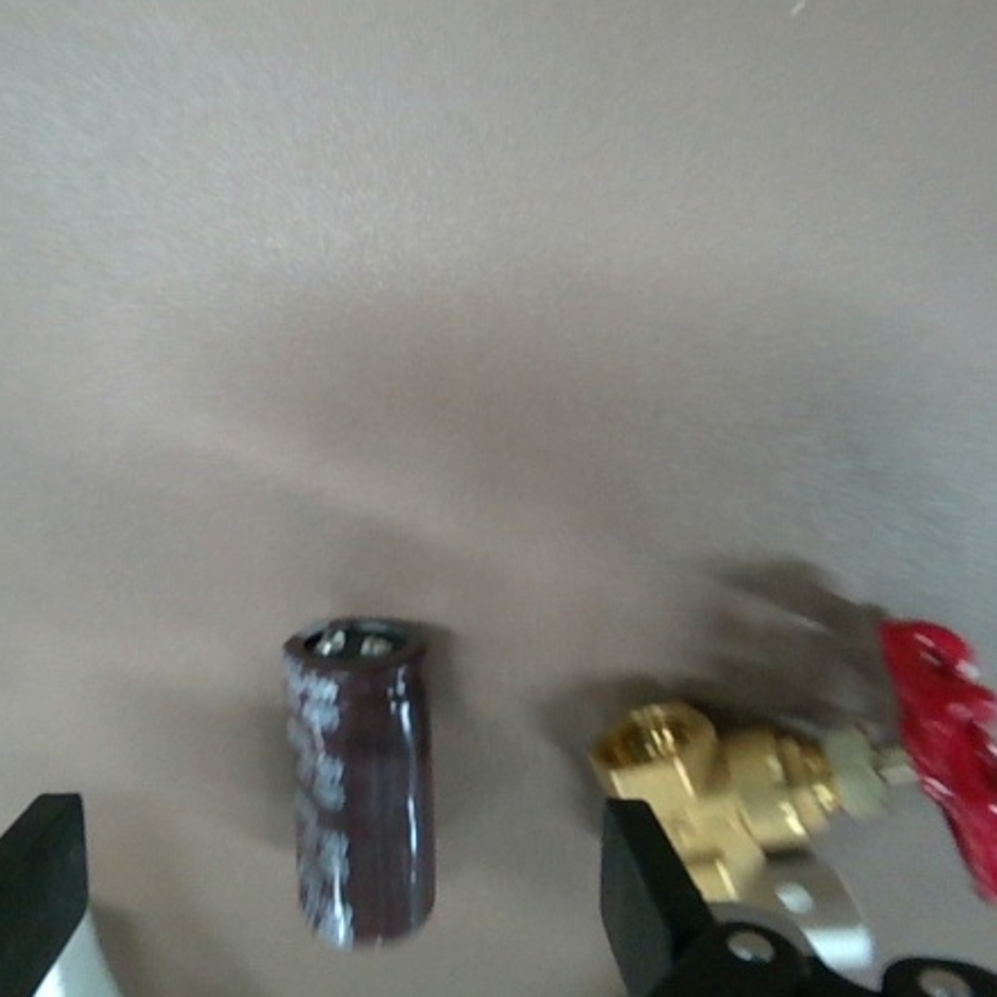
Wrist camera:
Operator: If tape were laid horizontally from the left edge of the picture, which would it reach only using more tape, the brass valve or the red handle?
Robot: The red handle
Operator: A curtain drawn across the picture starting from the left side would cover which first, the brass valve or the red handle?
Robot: The brass valve
